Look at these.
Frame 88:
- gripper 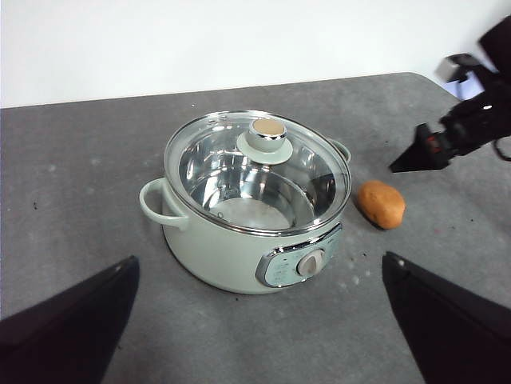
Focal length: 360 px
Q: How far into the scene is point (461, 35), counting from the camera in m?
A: 1.108 m.
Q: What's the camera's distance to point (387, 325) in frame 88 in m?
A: 0.482 m.
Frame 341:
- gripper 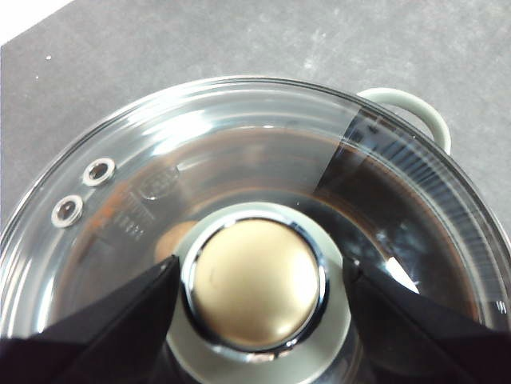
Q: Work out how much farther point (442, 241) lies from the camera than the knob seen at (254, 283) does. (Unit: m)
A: 0.065 m.
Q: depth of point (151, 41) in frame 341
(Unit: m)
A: 0.411 m.
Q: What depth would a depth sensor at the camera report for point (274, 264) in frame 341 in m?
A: 0.121 m.
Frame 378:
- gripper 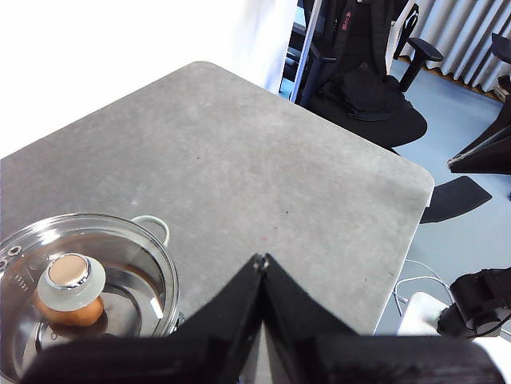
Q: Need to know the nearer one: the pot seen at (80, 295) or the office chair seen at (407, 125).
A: The pot.
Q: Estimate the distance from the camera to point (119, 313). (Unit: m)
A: 0.552 m.
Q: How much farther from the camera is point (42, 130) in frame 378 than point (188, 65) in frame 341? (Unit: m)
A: 0.397 m.
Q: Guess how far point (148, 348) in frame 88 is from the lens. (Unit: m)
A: 0.411 m.
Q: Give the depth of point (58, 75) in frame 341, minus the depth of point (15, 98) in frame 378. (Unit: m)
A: -0.301 m.
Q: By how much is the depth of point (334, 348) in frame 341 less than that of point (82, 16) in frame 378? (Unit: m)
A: 0.599 m.
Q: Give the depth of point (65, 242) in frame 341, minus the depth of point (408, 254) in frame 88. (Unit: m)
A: -0.399 m.
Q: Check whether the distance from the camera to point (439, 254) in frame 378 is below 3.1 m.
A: Yes.
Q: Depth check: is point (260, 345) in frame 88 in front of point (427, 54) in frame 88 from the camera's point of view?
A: Yes.
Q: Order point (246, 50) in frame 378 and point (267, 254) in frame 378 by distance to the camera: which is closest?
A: Point (267, 254) in frame 378.
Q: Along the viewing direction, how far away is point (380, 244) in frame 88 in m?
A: 0.585 m.
